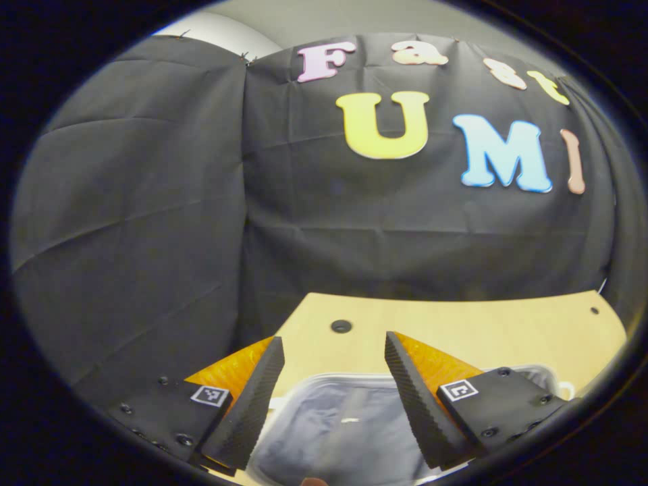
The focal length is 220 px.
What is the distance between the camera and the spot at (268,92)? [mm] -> 799 mm
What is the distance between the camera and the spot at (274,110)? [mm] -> 819 mm
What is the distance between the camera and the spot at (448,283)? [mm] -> 731 mm
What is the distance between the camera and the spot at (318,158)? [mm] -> 809 mm
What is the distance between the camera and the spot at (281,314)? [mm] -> 1038 mm
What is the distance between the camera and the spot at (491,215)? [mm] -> 626 mm
